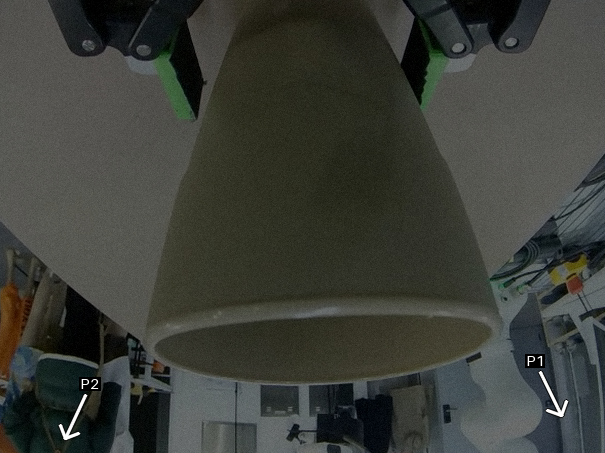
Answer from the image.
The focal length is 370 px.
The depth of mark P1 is 3.27 m.
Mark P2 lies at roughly 1.28 m from the camera.
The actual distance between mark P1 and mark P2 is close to 4.80 m.
